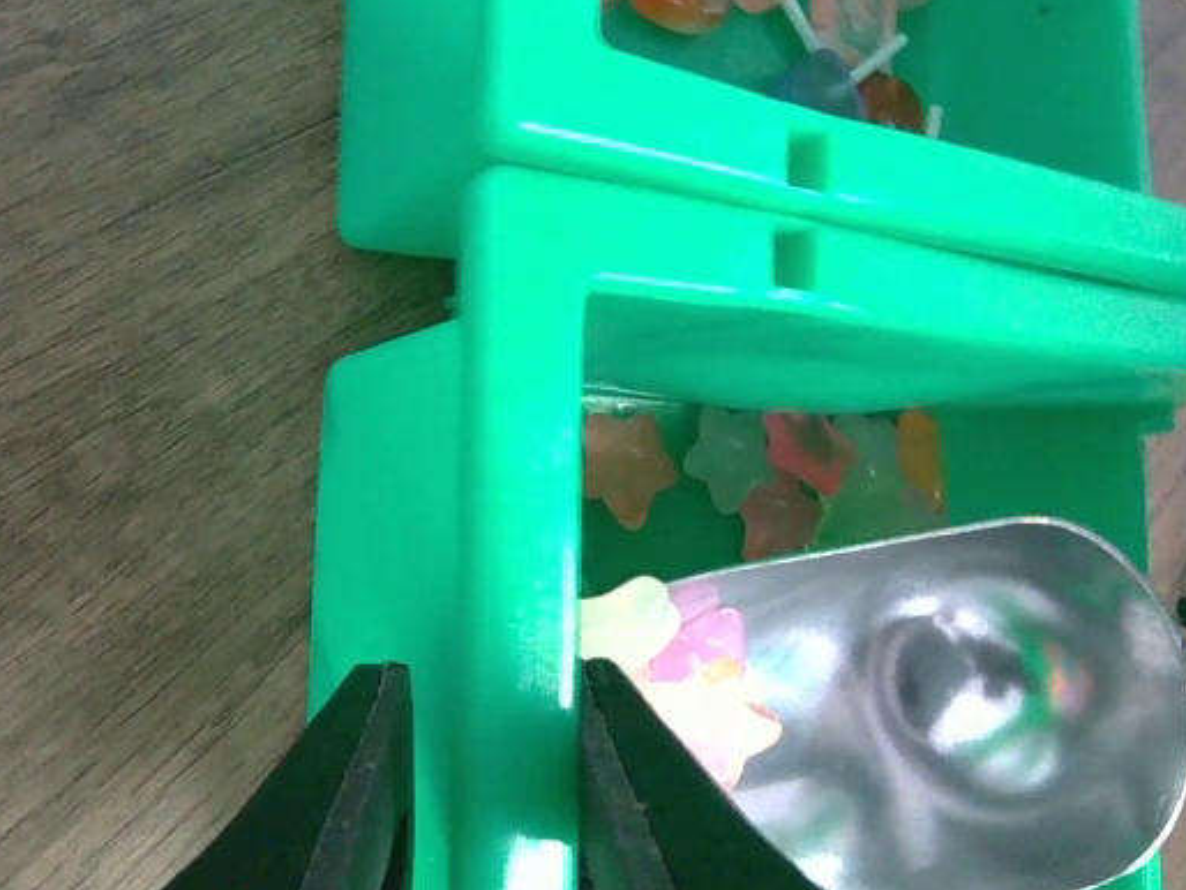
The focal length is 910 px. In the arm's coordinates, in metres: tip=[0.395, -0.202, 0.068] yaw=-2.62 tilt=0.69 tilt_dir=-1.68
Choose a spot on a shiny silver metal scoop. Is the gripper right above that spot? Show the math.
Shiny silver metal scoop: pixel (981, 759)
Going straight down, the gripper lands at: (485, 715)
Offset right in the picture ~ 0.096 m
Offset up in the picture ~ -0.022 m
Picture right, in the arm's axes = (cos(yaw), sin(yaw)) = (cos(-2.62), sin(-2.62)) = (-0.867, -0.498)
Picture up, in the arm's axes = (-sin(yaw), cos(yaw)) = (0.498, -0.867)
Move = offset right * picture right + offset up * picture up = 0.096 * (-0.867, -0.498) + (-0.022) * (0.498, -0.867) = (-0.094, -0.029) m
Target = tip + move = (0.395, -0.202) + (-0.094, -0.029) = (0.301, -0.231) m
Length of the move = sqrt((-0.094)**2 + (-0.029)**2) = 0.098 m
Lined up (within 0.02 m)? 0.098 >= 0.02, so no
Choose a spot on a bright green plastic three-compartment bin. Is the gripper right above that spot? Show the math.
Bright green plastic three-compartment bin: pixel (462, 545)
Going straight down, the gripper lands at: (485, 715)
Offset right in the picture ~ -0.011 m
Offset up in the picture ~ 0.019 m
Picture right, in the arm's axes = (cos(yaw), sin(yaw)) = (cos(-2.62), sin(-2.62)) = (-0.867, -0.498)
Picture up, in the arm's axes = (-sin(yaw), cos(yaw)) = (0.498, -0.867)
Move = offset right * picture right + offset up * picture up = -0.011 * (-0.867, -0.498) + 0.019 * (0.498, -0.867) = (0.019, -0.011) m
Target = tip + move = (0.395, -0.202) + (0.019, -0.011) = (0.414, -0.213) m
Length of the move = sqrt(0.019**2 + (-0.011)**2) = 0.022 m
Lined up (within 0.02 m)? 0.022 >= 0.02, so no
